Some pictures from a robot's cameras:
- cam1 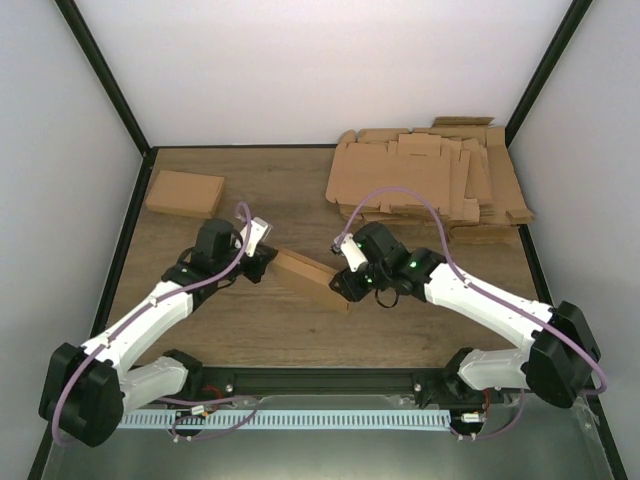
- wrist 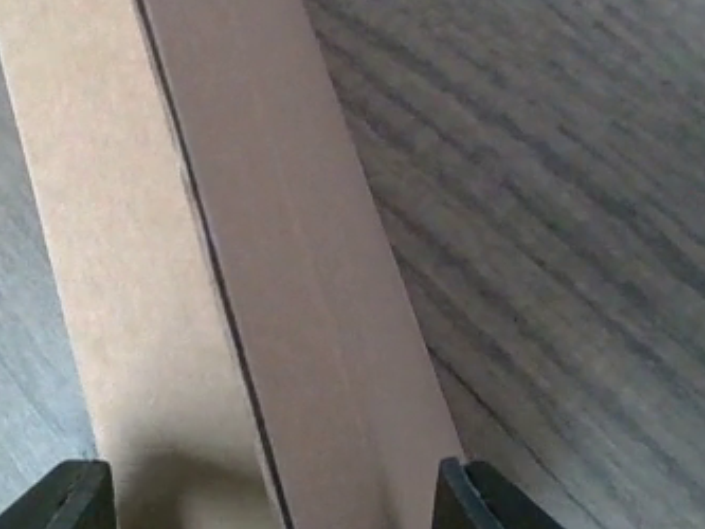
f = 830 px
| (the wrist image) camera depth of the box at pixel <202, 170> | 99 mm |
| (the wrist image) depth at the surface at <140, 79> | 98 mm |
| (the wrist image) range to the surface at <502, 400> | 222 mm |
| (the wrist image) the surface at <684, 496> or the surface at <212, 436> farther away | The surface at <684, 496> |
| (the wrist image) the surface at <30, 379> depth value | 245 mm |
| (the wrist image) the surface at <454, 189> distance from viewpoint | 229 mm |
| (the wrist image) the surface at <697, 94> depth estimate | 221 mm |
